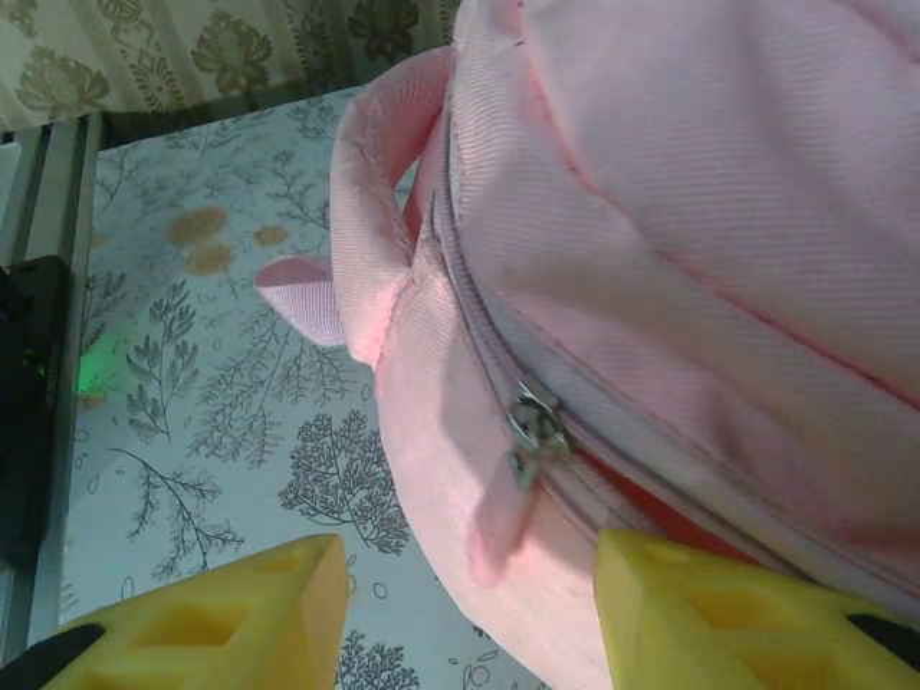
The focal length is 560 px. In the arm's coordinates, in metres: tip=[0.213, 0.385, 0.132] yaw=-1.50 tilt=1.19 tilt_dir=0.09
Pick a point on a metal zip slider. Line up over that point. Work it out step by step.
Metal zip slider: pixel (528, 426)
Going straight down, the gripper lands at: (477, 597)
Offset right in the picture ~ 0.011 m
Offset up in the picture ~ 0.017 m
Picture right, in the arm's axes = (cos(yaw), sin(yaw)) = (cos(-1.50), sin(-1.50)) = (0.071, -0.997)
Picture up, in the arm's axes = (-sin(yaw), cos(yaw)) = (0.997, 0.071)
Move = offset right * picture right + offset up * picture up = 0.011 * (0.071, -0.997) + 0.017 * (0.997, 0.071) = (0.018, -0.010) m
Goal = tip + move = (0.213, 0.385) + (0.018, -0.010) = (0.231, 0.375) m
Length of the move = sqrt(0.018**2 + (-0.010)**2) = 0.021 m
Lined up before the move (within 0.02 m)? 0.021 >= 0.02, so no
